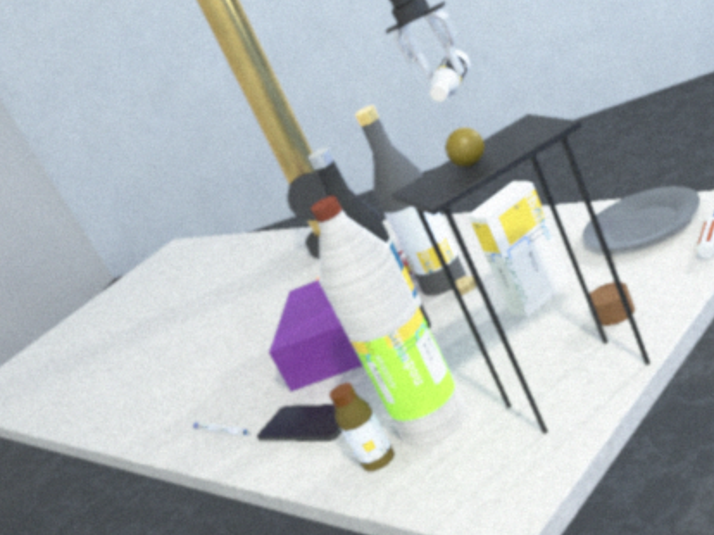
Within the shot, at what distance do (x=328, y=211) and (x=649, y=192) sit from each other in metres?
0.612

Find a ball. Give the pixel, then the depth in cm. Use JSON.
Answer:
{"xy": [464, 147], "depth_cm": 95.1}

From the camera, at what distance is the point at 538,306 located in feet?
4.218

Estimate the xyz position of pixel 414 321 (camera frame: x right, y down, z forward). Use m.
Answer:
(0.066, 0.062, 1.069)

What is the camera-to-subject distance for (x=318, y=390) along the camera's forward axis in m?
1.361

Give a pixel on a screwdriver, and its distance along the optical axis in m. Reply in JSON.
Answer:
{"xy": [711, 235], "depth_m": 1.201}

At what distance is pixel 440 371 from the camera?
1096 mm

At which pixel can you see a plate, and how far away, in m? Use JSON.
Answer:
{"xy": [644, 216], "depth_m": 1.379}

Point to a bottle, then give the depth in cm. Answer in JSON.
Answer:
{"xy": [447, 78], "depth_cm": 171.8}

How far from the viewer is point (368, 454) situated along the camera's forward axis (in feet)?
3.619

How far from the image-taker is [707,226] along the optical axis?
1.223m

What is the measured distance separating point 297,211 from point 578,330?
750 mm

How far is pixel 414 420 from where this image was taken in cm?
109.8

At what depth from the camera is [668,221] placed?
1.331 metres

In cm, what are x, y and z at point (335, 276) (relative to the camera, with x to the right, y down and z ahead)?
(-2.3, 1.1, 103.6)

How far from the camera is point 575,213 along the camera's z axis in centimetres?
150.7

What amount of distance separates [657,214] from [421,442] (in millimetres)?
523

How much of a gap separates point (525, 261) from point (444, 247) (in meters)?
0.201
